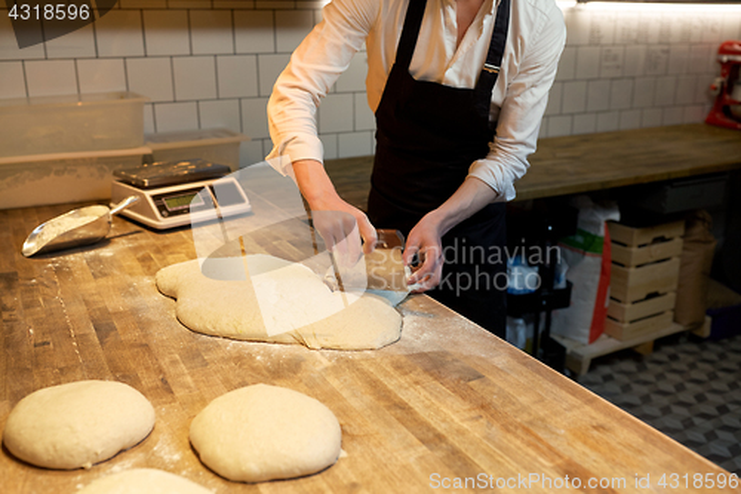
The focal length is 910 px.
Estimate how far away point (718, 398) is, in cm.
269.0
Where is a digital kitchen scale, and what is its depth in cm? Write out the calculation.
Location: (180, 193)
Opposite edges: (111, 192), (246, 196)
Span in pixels = sqrt((246 - 111)^2 + (196 - 192)^2) = 135 px
True span ≈ 30.9 cm
Distance = focal length * true span / span in pixels = 910 * 30.9 / 135 = 208.3 cm
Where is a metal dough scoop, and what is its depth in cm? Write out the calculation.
Location: (73, 229)
Opposite edges: (21, 251), (138, 199)
Span in pixels = sqrt((138 - 21)^2 + (251 - 199)^2) = 128 px
True span ≈ 27.0 cm
Distance = focal length * true span / span in pixels = 910 * 27.0 / 128 = 192.0 cm
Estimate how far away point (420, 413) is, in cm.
137.0
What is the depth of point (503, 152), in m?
1.86
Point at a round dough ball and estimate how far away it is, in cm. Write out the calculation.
Location: (266, 435)
Opposite edges: (190, 433), (341, 435)
Span in pixels = sqrt((341 - 190)^2 + (435 - 433)^2) = 151 px
True span ≈ 21.7 cm
Distance = focal length * true span / span in pixels = 910 * 21.7 / 151 = 130.8 cm
